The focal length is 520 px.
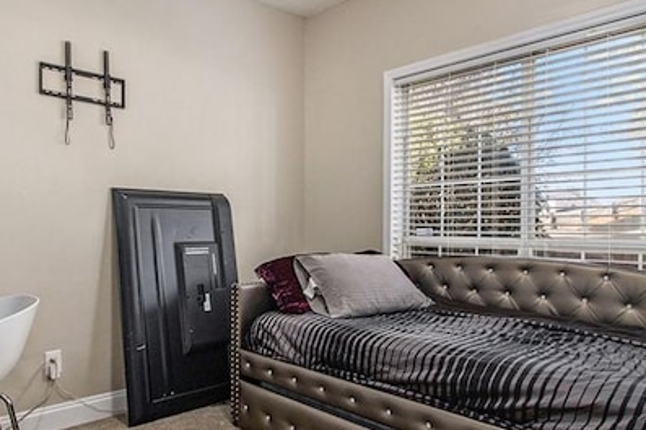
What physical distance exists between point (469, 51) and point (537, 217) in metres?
0.97

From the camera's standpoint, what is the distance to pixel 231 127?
3.43 m

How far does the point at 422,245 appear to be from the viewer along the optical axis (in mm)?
3236

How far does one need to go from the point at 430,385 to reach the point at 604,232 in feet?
4.09

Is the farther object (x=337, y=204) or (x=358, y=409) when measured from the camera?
(x=337, y=204)

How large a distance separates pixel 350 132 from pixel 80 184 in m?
1.75

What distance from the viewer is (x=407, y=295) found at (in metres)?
2.72

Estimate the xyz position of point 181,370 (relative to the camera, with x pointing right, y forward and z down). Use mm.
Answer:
(-794, 2812, 869)

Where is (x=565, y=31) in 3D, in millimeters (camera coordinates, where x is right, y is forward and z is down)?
(1134, 2638, -853)

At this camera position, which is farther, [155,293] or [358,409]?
[155,293]

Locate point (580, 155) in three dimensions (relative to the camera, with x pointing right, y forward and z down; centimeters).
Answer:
(120, 260, -27)

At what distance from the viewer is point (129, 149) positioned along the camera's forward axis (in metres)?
2.90

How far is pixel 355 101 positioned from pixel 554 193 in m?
1.43

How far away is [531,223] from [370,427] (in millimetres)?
1395

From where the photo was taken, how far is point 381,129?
3.41 m

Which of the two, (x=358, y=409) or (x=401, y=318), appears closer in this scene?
(x=358, y=409)

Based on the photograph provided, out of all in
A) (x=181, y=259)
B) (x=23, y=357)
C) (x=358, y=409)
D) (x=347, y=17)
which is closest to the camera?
(x=358, y=409)

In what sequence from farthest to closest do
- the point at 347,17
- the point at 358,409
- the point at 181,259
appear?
1. the point at 347,17
2. the point at 181,259
3. the point at 358,409

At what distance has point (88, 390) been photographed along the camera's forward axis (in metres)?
2.68

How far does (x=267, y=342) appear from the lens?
8.17ft

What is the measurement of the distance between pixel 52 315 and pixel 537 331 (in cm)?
232

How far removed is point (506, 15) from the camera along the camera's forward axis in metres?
2.85

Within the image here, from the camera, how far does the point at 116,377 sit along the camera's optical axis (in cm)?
280
